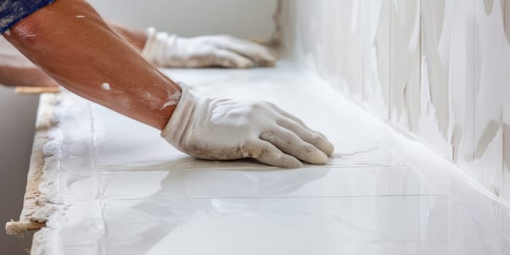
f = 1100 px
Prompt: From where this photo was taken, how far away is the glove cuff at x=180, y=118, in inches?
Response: about 53.3 inches

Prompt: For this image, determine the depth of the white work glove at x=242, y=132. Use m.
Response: about 1.340 metres

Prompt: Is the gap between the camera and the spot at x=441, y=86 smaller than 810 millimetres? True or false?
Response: false

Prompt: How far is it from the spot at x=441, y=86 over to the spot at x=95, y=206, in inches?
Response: about 17.7 inches

